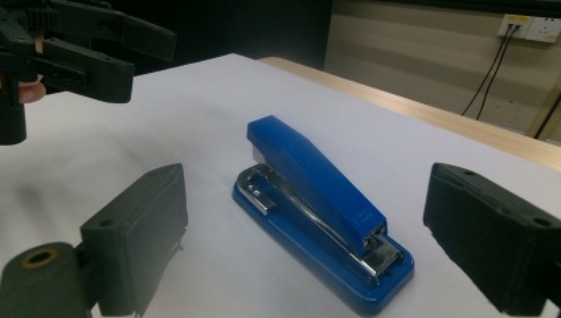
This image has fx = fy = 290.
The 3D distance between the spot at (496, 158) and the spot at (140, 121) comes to 0.374 m.
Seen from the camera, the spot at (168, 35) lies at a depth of 0.225 m.
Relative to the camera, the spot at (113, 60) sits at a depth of 0.144 m.
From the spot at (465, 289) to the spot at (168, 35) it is 0.266 m.
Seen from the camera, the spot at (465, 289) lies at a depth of 0.163 m.
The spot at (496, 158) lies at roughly 0.269 m from the camera.
